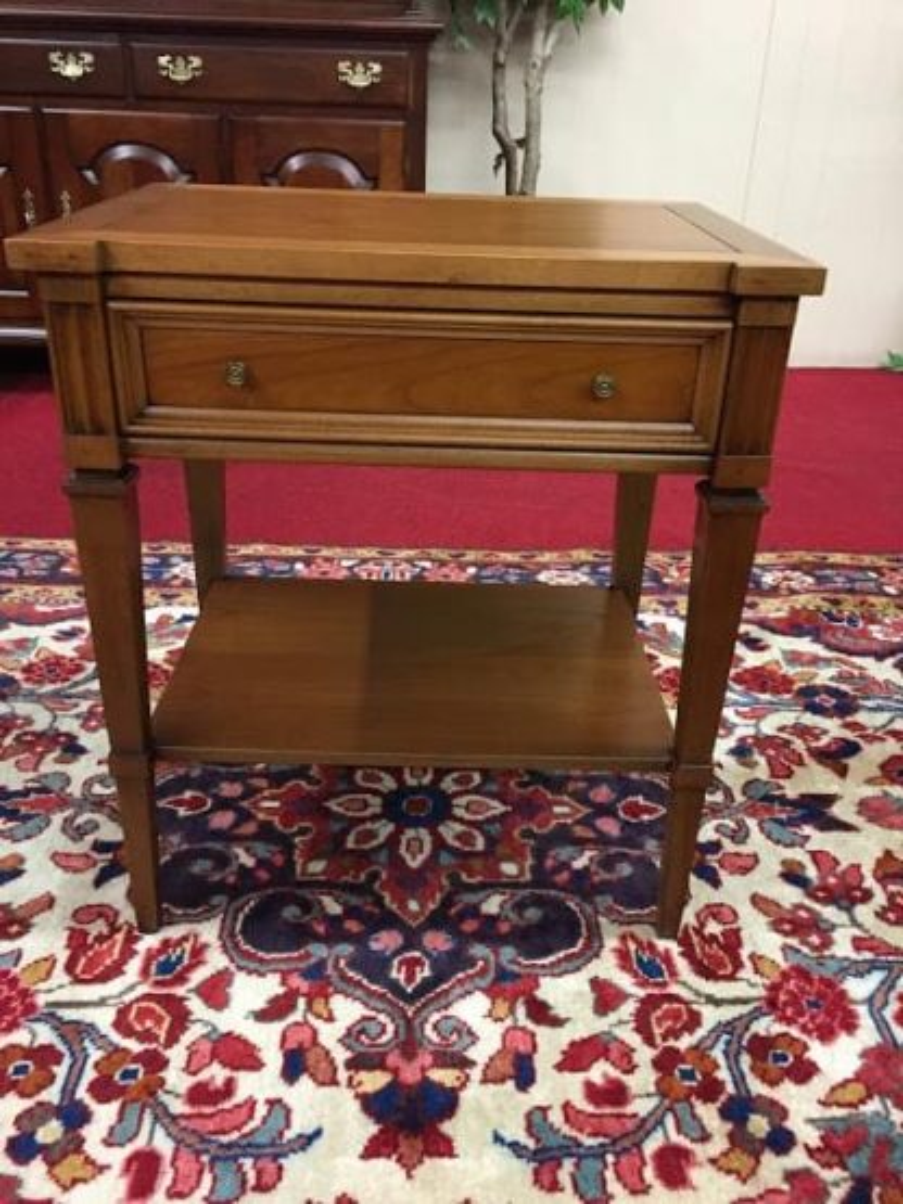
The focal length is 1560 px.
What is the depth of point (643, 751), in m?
1.282
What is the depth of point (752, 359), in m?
1.115
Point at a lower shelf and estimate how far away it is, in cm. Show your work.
Pixel: (415, 680)
Edge pixels: (176, 671), (654, 684)
Size in pixels = sqrt((654 - 176)^2 + (684 - 671)^2) = 478 px
Physical size: about 42.6 cm
Distance = focal length * physical size / size in pixels = 1560 * 42.6 / 478 = 139.0 cm
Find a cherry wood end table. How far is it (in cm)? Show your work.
Pixel: (417, 393)
Edge pixels: (66, 439), (762, 497)
Size in pixels = sqrt((762 - 66)^2 + (497 - 439)^2) = 698 px
Physical size: about 51.4 cm
Distance = focal length * physical size / size in pixels = 1560 * 51.4 / 698 = 114.9 cm
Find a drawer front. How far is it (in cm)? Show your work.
Pixel: (424, 376)
Edge pixels: (124, 367), (719, 389)
Size in pixels = sqrt((719 - 124)^2 + (389 - 367)^2) = 595 px
Physical size: about 43.1 cm
Distance = focal length * physical size / size in pixels = 1560 * 43.1 / 595 = 113.0 cm
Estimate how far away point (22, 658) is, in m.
1.725
